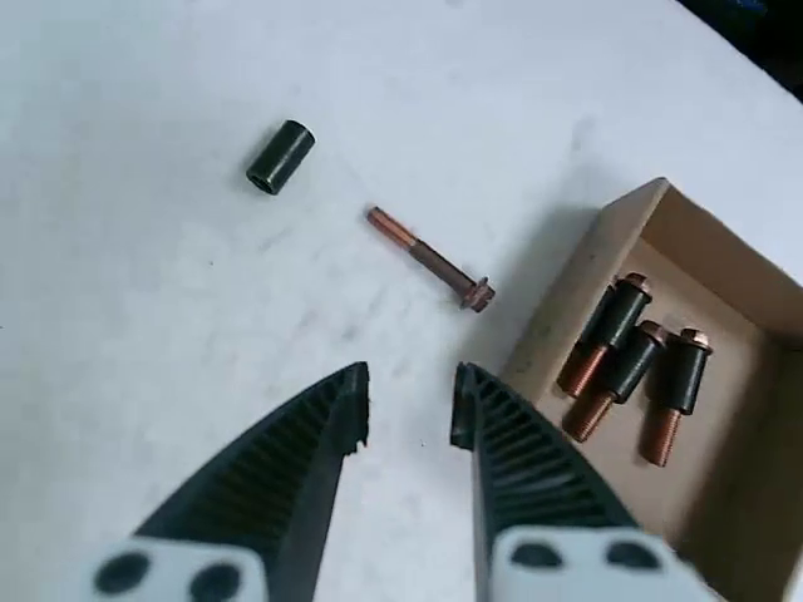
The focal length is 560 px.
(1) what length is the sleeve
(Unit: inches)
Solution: 1.5 in.
